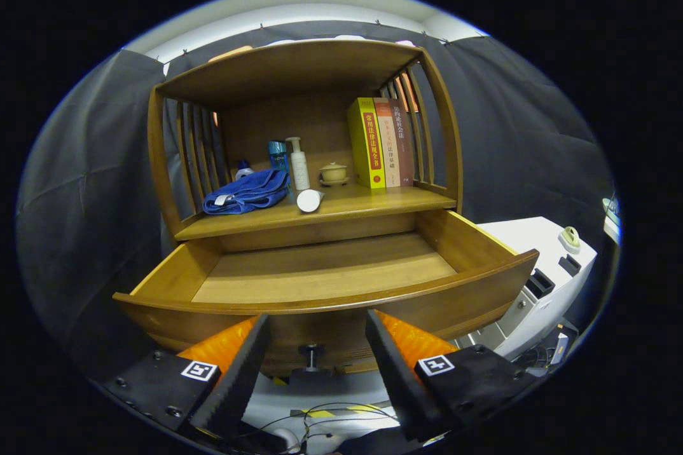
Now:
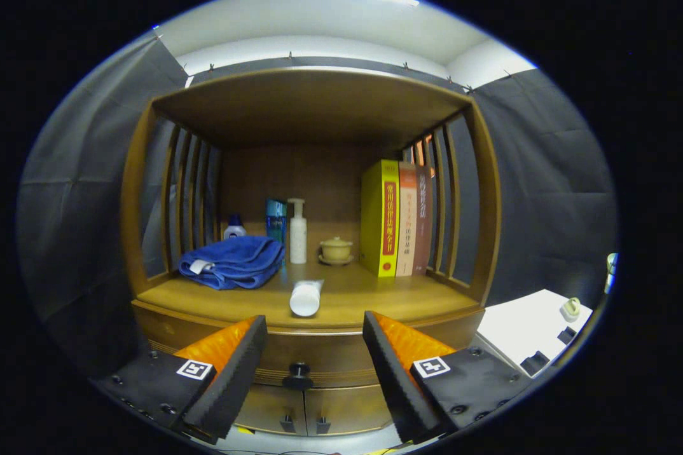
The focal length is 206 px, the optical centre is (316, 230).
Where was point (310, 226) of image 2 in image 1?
[308, 157]
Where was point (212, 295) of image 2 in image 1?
[235, 218]
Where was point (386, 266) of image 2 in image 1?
[376, 178]
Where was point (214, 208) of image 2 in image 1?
[223, 158]
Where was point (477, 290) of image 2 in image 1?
[452, 190]
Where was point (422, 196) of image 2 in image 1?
[398, 121]
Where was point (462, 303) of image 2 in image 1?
[440, 201]
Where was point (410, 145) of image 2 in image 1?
[385, 85]
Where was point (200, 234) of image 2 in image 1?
[215, 181]
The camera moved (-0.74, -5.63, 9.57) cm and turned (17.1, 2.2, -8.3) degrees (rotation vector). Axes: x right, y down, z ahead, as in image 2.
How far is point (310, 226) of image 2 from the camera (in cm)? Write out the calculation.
In image 1: (308, 157)
Lens distortion: too large to triangulate
Depth by eye ~ 53.6 cm
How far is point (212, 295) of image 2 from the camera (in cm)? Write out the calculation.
In image 1: (235, 218)
Lens distortion: too large to triangulate
Depth by eye ~ 26.7 cm
